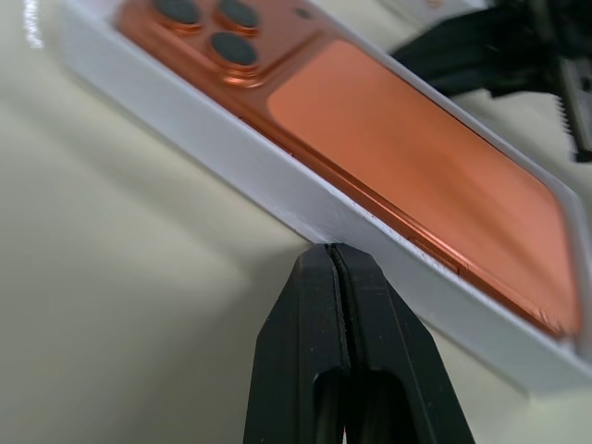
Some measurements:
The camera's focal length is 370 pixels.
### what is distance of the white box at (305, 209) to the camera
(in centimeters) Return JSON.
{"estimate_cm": 9}

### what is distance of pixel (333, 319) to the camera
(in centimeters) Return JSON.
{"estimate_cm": 6}

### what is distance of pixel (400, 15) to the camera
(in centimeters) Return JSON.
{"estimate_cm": 25}

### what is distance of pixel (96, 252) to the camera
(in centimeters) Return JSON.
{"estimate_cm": 8}

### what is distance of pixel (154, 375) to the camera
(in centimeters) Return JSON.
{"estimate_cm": 7}

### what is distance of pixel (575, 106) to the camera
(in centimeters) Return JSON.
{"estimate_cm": 14}

